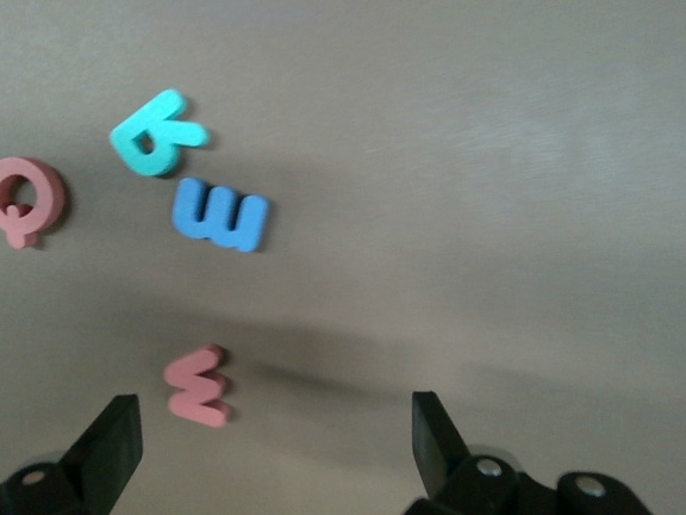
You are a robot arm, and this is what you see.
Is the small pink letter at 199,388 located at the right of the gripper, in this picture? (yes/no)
No
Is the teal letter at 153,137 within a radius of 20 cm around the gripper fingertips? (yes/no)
Yes
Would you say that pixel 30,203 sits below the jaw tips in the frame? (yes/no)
No
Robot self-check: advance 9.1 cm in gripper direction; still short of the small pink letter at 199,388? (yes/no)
No
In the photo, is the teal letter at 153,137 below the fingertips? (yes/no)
No
